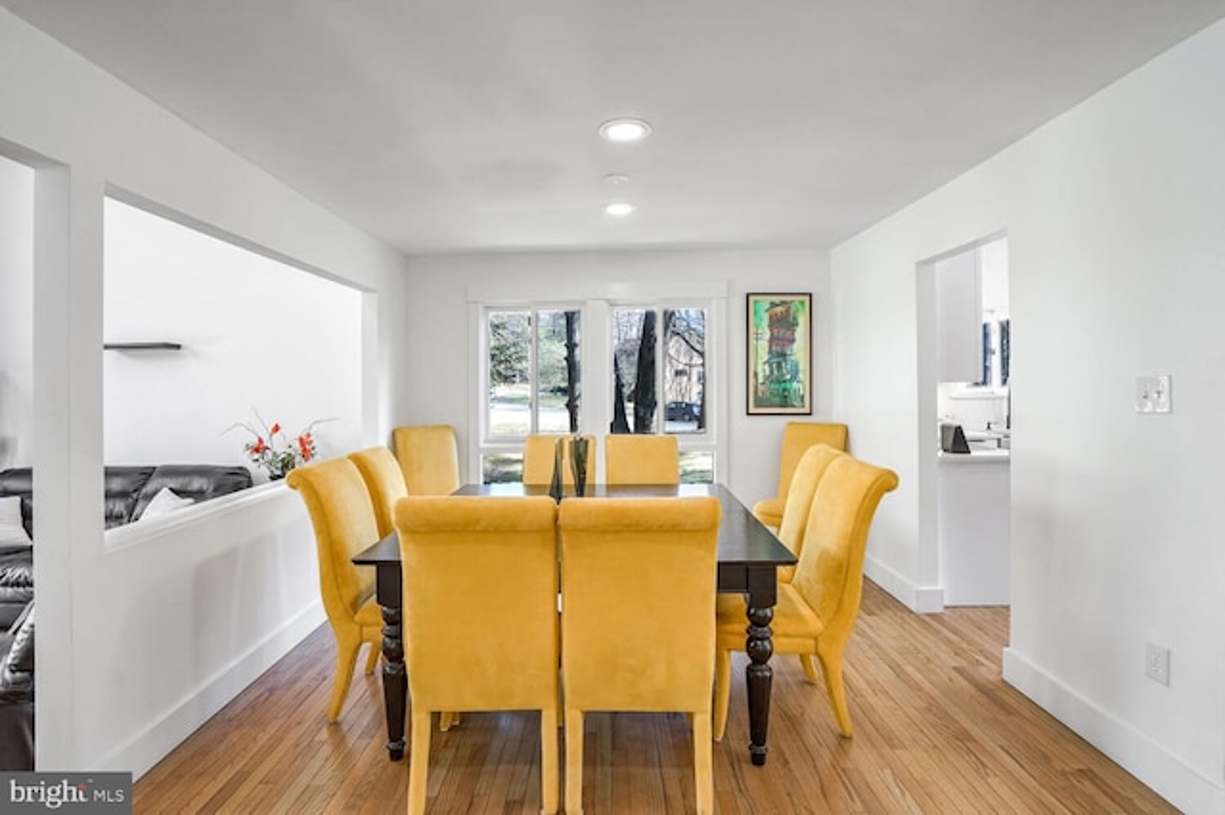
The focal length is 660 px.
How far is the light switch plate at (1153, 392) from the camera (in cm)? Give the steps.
Edges: (1153, 375), (1153, 414)
Real size ≈ 12.3 cm
Apparent size = 414 - 375 = 39 px
Distance = focal length × real size / apparent size = 660 × 12.3 / 39 = 208.2 cm
